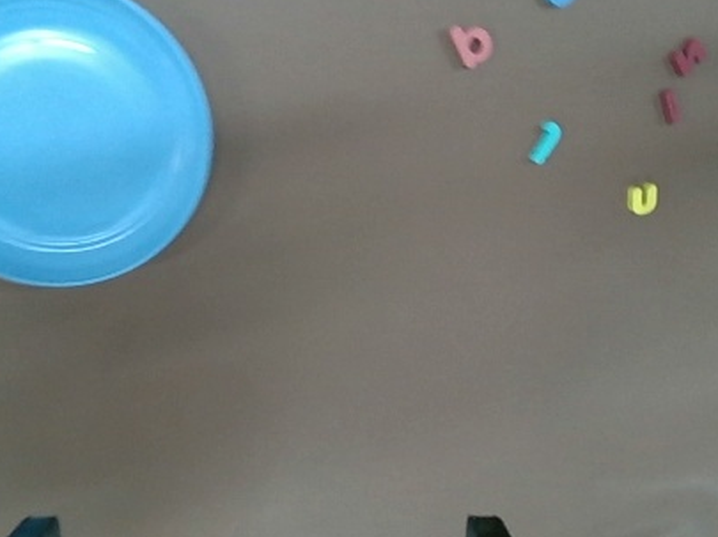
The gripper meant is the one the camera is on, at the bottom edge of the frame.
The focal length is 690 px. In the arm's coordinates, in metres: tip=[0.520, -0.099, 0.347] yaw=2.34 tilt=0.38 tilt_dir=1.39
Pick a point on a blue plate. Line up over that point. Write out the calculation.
Blue plate: pixel (45, 126)
Where the gripper would land: (179, 179)
Error right in the image ≈ -0.082 m
Error up in the image ≈ 0.039 m
Image right, in the arm's axes = (cos(yaw), sin(yaw)) = (cos(2.34), sin(2.34)) = (-0.696, 0.718)
Image up, in the arm's axes = (-sin(yaw), cos(yaw)) = (-0.718, -0.696)
Move = error right · image right + error up · image up = -0.082 · (-0.696, 0.718) + 0.039 · (-0.718, -0.696) = (0.029, -0.086) m
Goal = tip + move = (0.520, -0.099) + (0.029, -0.086) = (0.549, -0.185) m
Distance to move = √(0.029² + (-0.086)²) = 0.091 m
Lined up already (within 0.02 m)? 0.091 ≥ 0.02, so no
